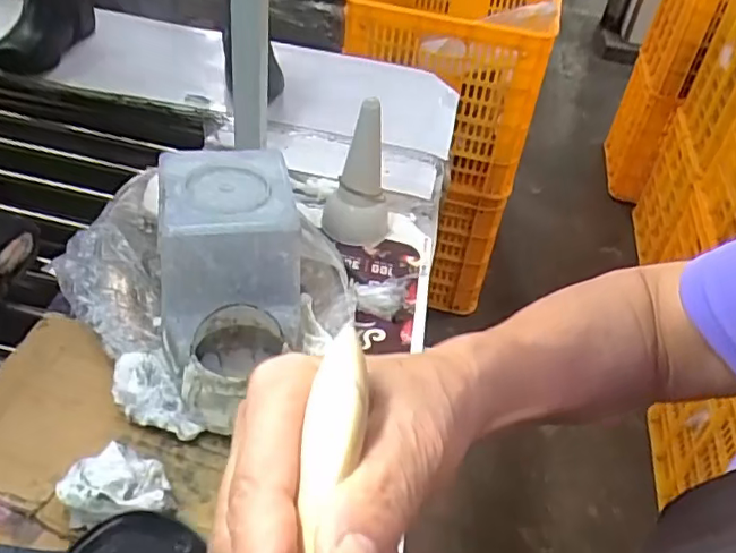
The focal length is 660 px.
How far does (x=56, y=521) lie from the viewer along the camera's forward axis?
1.356ft

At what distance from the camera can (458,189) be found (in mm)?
1472

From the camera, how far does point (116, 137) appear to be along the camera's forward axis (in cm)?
90.9

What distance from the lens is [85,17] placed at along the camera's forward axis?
96.8 cm

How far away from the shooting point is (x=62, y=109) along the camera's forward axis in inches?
35.71

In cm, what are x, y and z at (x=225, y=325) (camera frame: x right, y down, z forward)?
(-10.6, 3.7, 49.3)

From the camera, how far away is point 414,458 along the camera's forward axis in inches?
7.42

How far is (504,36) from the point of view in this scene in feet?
3.88

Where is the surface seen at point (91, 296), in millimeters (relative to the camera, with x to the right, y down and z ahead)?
(-228, 16, 542)

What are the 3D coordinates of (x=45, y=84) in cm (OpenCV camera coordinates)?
(-44.3, -26.4, 90.6)

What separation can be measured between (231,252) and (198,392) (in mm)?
99

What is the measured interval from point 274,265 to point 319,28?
1105 mm

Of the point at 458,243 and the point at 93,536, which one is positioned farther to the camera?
the point at 458,243

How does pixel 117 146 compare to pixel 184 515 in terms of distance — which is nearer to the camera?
pixel 184 515

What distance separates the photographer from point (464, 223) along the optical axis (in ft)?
5.11

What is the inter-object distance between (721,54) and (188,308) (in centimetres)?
166.5

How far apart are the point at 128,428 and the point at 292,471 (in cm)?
33.0

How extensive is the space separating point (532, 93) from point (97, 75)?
0.81 m

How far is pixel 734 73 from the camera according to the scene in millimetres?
1576

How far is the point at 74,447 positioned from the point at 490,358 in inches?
12.58

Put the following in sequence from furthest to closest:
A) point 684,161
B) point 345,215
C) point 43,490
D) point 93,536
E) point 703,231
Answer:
point 684,161 → point 703,231 → point 345,215 → point 43,490 → point 93,536

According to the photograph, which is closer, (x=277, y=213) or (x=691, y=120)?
(x=277, y=213)

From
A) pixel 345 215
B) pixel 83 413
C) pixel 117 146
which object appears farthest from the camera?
pixel 117 146
